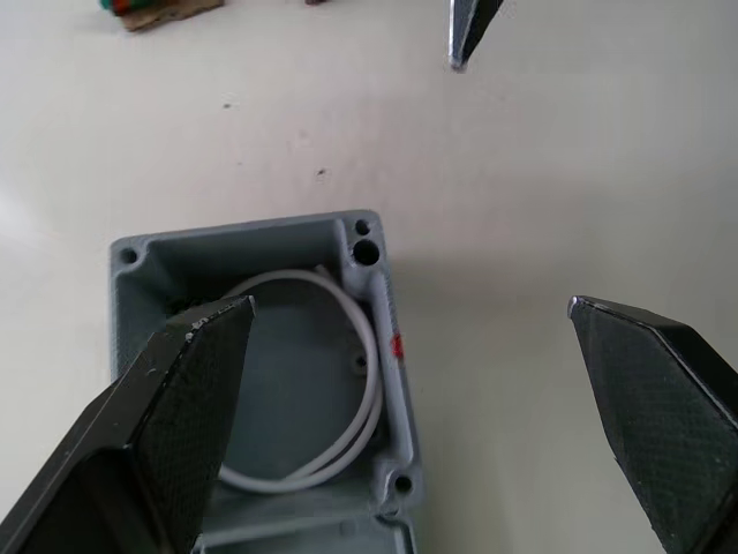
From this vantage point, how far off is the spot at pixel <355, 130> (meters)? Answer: Roughly 0.182 meters.
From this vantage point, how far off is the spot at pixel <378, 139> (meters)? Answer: Roughly 0.181 meters.
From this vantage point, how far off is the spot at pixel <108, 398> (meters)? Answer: Roughly 0.061 meters.
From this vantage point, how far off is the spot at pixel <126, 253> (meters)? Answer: Roughly 0.118 meters.
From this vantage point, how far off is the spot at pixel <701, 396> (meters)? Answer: Roughly 0.062 meters.
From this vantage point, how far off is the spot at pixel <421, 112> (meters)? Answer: Roughly 0.185 meters.
